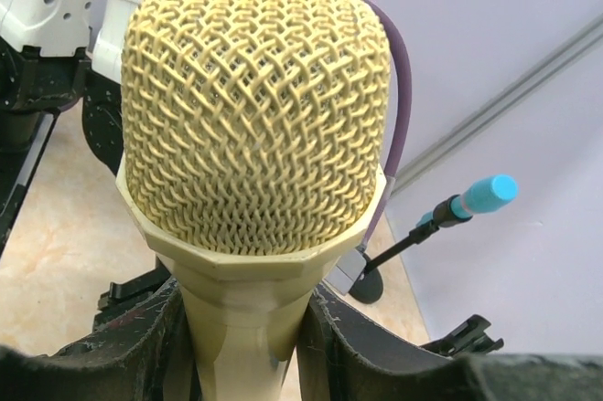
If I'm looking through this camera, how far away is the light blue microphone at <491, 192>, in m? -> The distance from the camera to the light blue microphone at <491, 192> is 0.494 meters.
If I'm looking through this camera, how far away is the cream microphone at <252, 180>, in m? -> The distance from the camera to the cream microphone at <252, 180> is 0.069 meters.
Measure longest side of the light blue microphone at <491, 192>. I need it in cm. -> Taking its longest dimension, the light blue microphone at <491, 192> measures about 9.9 centimeters.
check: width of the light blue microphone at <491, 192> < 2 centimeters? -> no
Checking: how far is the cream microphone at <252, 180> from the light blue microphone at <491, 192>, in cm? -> The distance from the cream microphone at <252, 180> to the light blue microphone at <491, 192> is 51.8 centimeters.
